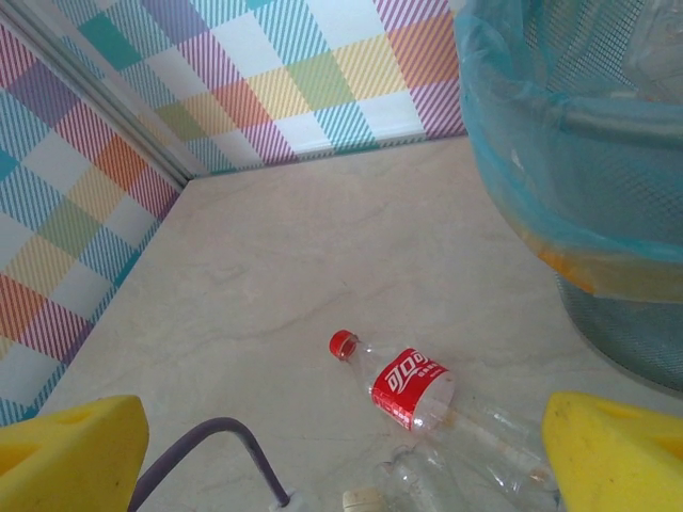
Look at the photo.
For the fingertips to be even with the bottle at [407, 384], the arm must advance 21.1 cm.
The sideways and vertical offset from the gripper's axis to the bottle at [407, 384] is 5.9 cm to the right and 18.8 cm down.
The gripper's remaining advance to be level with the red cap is 28.8 cm.
